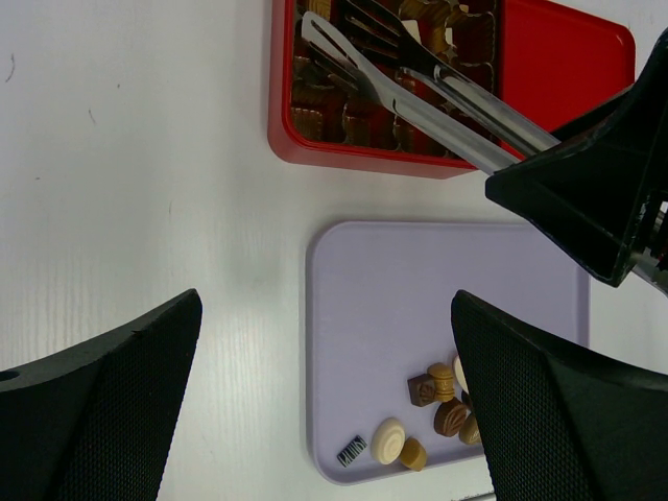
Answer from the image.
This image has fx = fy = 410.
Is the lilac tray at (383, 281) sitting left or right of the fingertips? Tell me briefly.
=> Right, no doubt.
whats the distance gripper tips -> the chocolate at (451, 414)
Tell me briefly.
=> Estimated at 276 millimeters.
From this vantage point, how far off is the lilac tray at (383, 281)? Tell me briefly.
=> 360 millimeters.
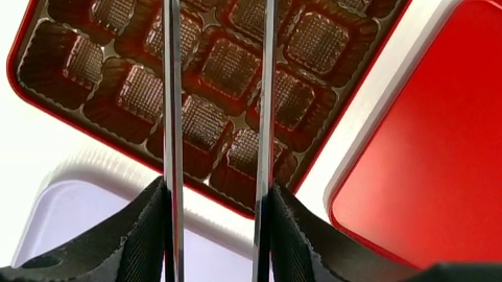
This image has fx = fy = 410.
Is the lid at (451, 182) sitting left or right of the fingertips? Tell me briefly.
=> Right, no doubt.
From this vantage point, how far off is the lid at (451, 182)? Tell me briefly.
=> 282 millimeters.
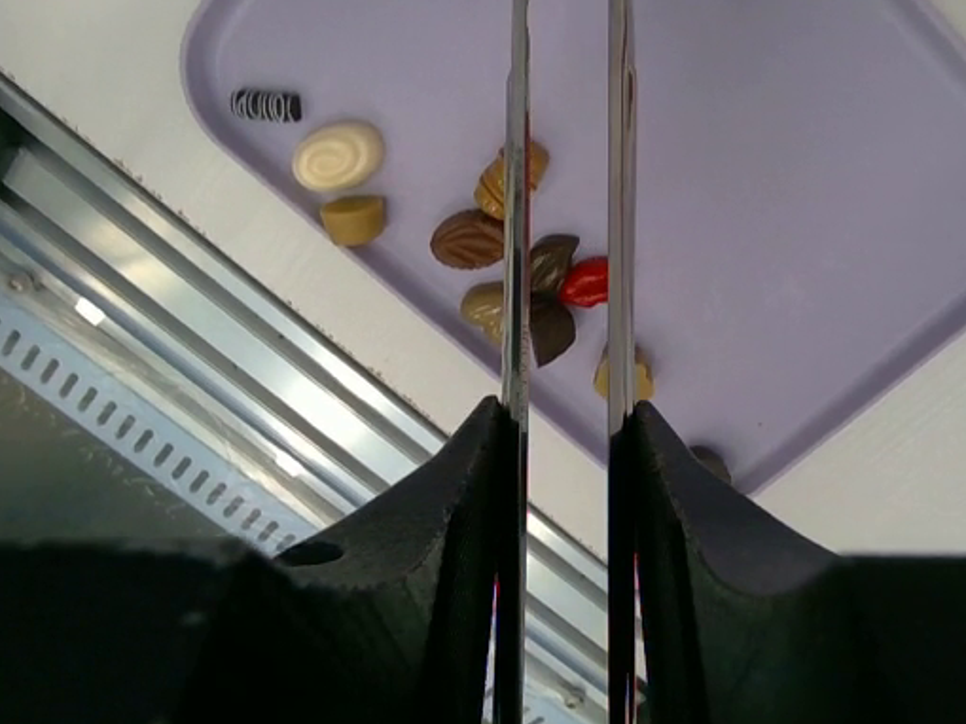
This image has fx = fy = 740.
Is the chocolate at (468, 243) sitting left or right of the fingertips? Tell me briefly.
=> Left, no doubt.
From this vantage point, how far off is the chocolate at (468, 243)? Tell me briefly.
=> 301 millimeters.
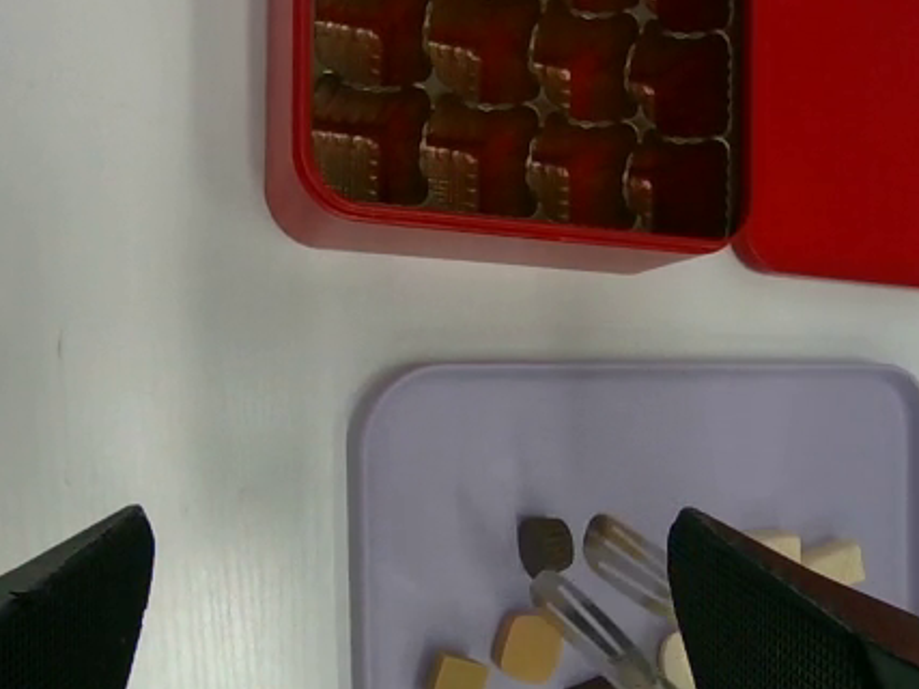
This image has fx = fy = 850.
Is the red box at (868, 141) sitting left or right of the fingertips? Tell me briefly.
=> Right, no doubt.
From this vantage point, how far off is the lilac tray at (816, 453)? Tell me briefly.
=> 417 millimeters.
